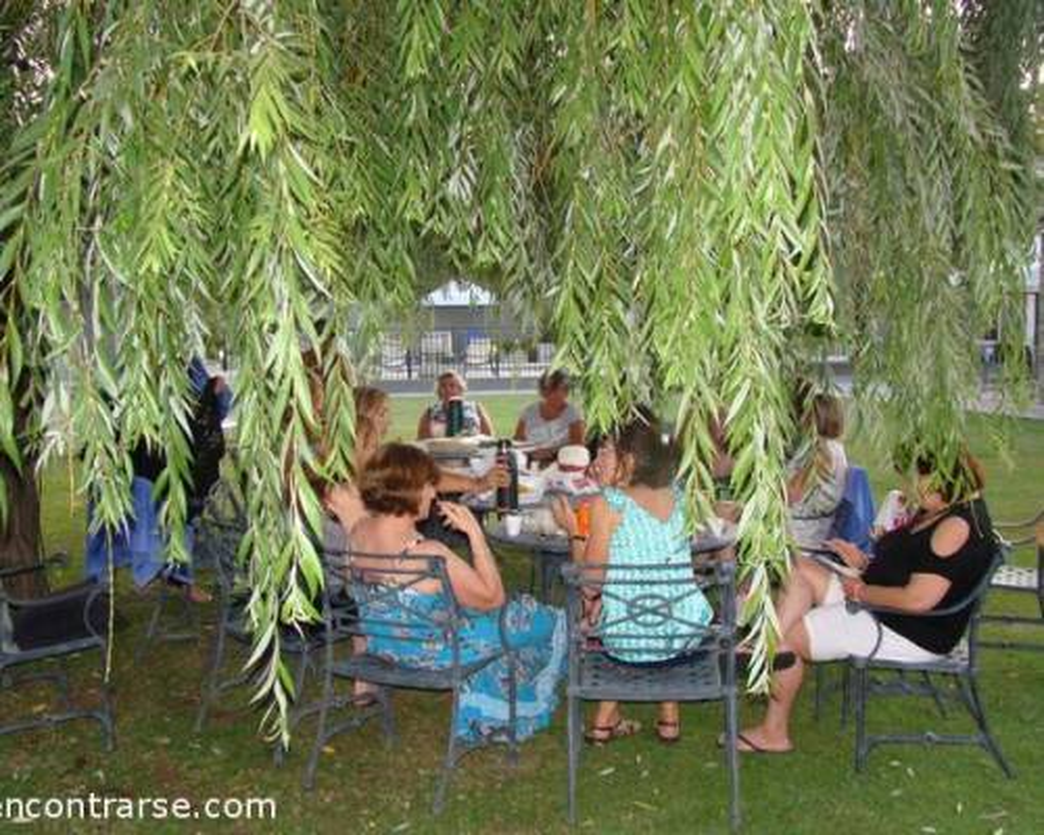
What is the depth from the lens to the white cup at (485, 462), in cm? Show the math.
Edges: (483, 446), (483, 477)
Actual span across the line of sight ≈ 18.9 cm
Span in the image = 477 - 446 = 31 px
Focal length ≈ 1090 px
Distance from the camera = focal length * actual span / span in the image = 1090 * 18.9 / 31 = 664.5 cm
